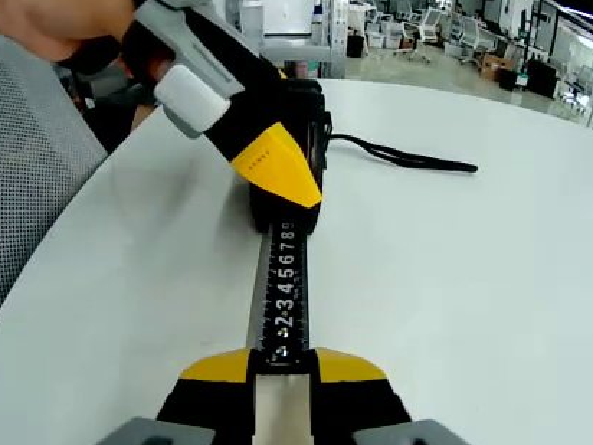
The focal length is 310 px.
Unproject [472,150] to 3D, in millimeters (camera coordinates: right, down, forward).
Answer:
(199, -78, 296)

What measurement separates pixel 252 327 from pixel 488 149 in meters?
0.323

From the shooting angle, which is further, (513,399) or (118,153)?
(118,153)

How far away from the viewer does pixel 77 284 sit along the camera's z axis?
160 millimetres

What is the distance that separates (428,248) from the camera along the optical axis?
0.191m

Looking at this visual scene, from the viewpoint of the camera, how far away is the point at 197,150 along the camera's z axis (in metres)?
0.280

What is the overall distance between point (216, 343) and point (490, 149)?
0.345 m

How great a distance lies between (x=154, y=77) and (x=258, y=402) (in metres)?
0.161

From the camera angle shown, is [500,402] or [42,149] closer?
[500,402]

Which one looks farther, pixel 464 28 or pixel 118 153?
pixel 464 28

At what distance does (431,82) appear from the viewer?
2.923 m

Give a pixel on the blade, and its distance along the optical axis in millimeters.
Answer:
[284, 284], 151 millimeters

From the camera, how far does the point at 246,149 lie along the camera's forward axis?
145 mm

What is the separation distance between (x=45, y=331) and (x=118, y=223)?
0.100 meters

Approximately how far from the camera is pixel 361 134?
1.006 ft

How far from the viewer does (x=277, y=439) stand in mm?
108

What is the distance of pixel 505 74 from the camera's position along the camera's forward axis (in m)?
3.137

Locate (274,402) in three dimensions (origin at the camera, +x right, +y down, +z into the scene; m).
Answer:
(-0.009, 0.082, 0.121)
